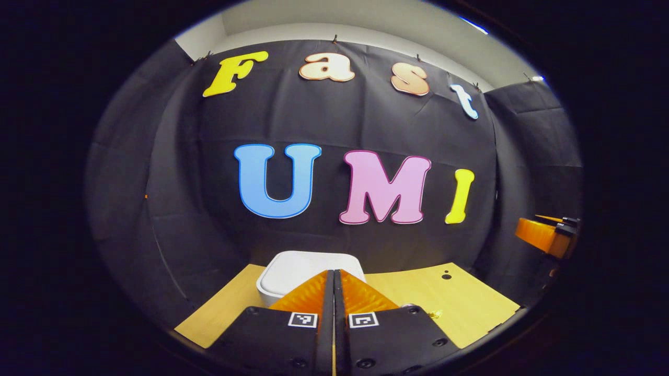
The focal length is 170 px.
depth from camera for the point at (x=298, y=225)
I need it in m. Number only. 0.630
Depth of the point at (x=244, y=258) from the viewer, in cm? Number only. 65.6
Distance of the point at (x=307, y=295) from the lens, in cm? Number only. 9.2
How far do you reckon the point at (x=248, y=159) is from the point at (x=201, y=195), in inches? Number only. 12.2
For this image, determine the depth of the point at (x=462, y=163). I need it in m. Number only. 0.603
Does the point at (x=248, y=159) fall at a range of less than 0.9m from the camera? yes
